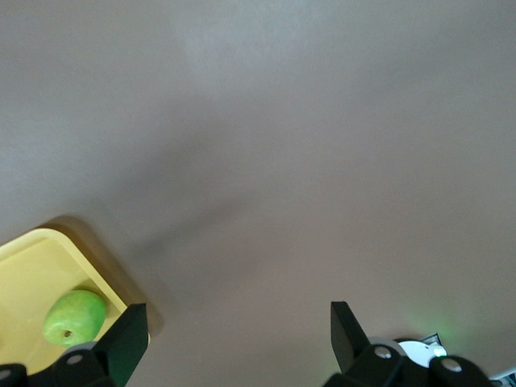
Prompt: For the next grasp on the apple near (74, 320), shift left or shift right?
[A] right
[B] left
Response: [B]

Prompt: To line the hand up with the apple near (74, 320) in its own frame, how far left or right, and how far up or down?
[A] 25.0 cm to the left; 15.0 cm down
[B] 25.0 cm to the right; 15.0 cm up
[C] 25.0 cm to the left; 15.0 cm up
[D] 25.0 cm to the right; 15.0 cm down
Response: [A]

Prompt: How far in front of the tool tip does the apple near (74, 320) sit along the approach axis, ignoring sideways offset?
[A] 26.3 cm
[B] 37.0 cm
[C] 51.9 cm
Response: [A]

